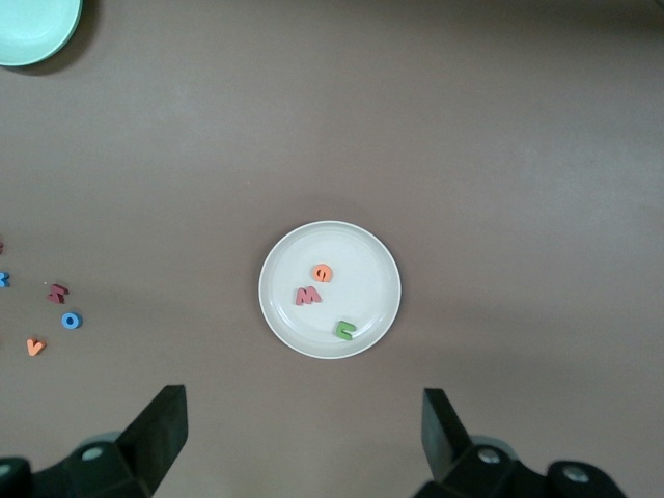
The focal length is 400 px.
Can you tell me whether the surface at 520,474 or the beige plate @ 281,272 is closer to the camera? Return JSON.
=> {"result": "surface at 520,474"}
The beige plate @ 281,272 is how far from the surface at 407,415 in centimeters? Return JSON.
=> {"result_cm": 29.2}
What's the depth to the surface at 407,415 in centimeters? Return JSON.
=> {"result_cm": 61.3}
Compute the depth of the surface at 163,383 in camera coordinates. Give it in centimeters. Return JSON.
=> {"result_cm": 61.6}
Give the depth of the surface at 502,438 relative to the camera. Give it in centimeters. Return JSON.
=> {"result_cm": 61.4}
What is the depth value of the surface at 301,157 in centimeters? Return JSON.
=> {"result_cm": 56.2}
